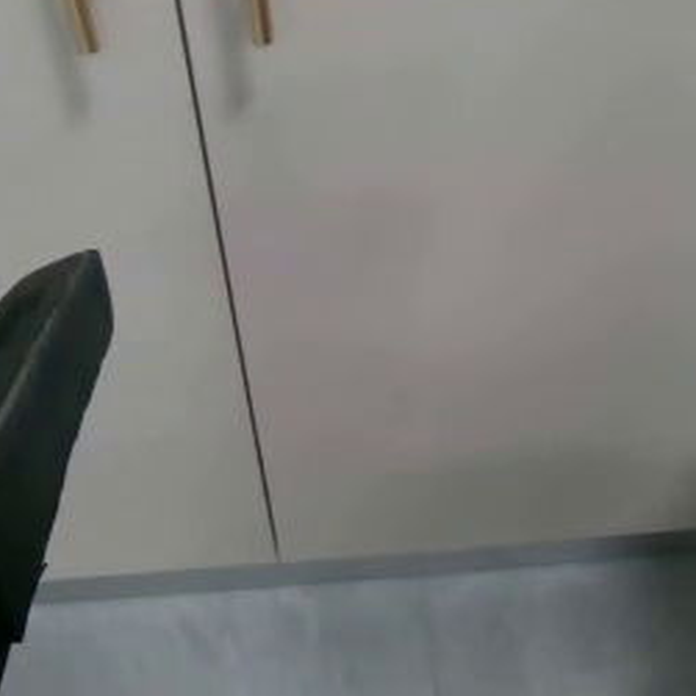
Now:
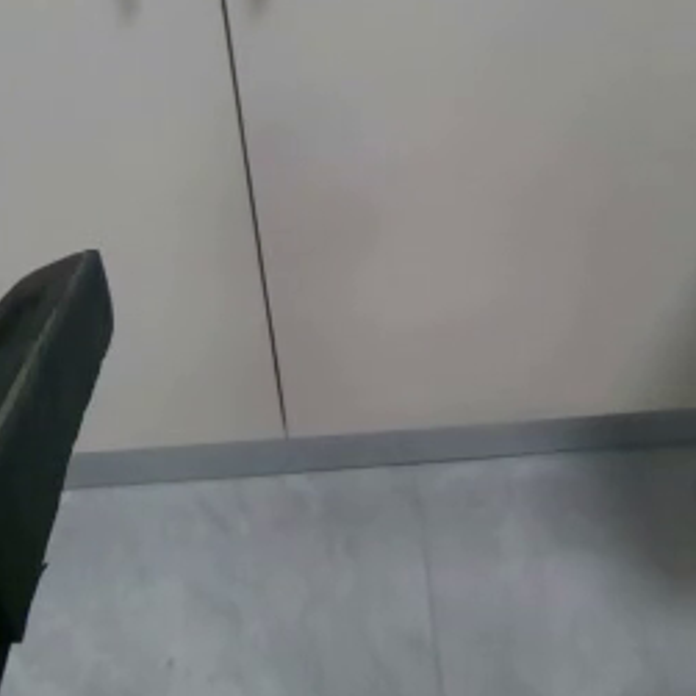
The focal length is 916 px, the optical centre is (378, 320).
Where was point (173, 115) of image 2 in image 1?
[136, 227]
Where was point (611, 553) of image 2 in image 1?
[647, 683]
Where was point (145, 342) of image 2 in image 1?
[112, 468]
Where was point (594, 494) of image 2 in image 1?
[626, 611]
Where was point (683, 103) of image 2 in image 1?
out of view
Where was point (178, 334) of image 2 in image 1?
[151, 458]
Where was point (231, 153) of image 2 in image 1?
[208, 269]
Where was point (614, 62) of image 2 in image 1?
[671, 162]
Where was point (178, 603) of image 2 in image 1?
out of view
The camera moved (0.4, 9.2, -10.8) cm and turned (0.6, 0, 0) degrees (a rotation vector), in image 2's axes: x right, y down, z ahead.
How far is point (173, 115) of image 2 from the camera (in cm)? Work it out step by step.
Same point in image 1: (136, 227)
Lens distortion: small
Corrected for the turn = (136, 227) rotated by (-0.6, 0, 0) degrees = (136, 237)
Shift in y = 237 - 115 = 122 px
Pixels from centre = 237 - 320 = -83 px
Depth = (focal length * move down - pixels from centre * move ahead) / shift = (916 * 9.2 - (-83) * (-10.8)) / 122 = (8427.2 - 896.4) / 122 = 7530.8 / 122 = 61.7 cm
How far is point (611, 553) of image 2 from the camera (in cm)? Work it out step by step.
Same point in image 1: (647, 683)
Lens distortion: small
Corrected for the turn = (647, 683) rotated by (-0.6, 0, 0) degrees = (648, 694)
Shift in y = 694 - 553 = 141 px
Pixels from centre = 694 - 320 = 374 px
Depth = (focal length * move down - pixels from centre * move ahead) / shift = (916 * 9.2 - 374 * (-10.8)) / 141 = (8427.2 - (-4039.2)) / 141 = 12466.4 / 141 = 88.4 cm
